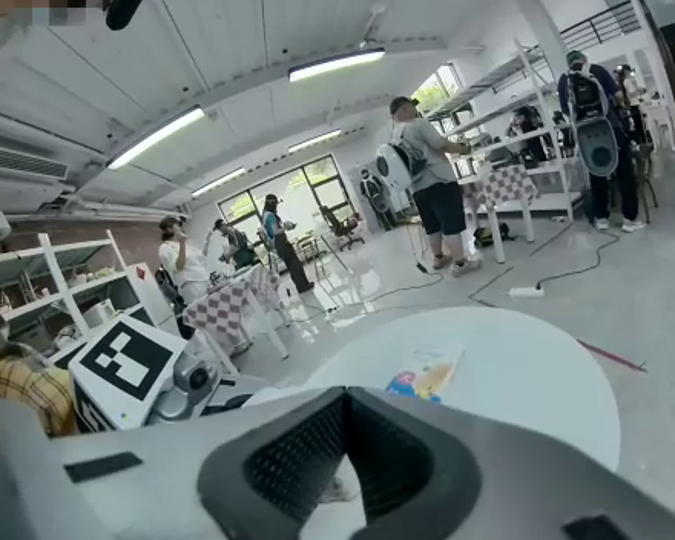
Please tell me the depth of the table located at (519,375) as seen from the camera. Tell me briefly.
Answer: The camera is separated from the table located at (519,375) by 0.8 ft.
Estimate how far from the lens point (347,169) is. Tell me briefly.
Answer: Looking through the camera, point (347,169) is about 16.1 ft away.
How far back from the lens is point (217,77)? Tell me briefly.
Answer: The depth of point (217,77) is 6.3 ft.
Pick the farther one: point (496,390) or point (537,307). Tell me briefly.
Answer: Between point (496,390) and point (537,307), the one lying at greater depth is point (537,307).
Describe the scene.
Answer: This is a wide-angle view of a bright, white indoor workspace with shelves, tables and large windows. Several people are standing around at different stations, some wearing backpack-like gear. A round white table is in the foreground, and cables run across the shiny floor.
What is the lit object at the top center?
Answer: It is a long fluorescent-style ceiling light.
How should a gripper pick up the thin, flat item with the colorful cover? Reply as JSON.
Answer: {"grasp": "pinch one edge", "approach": "slide it gently to overhang the table edge first", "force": "light", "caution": "avoid bending or creasing it"}
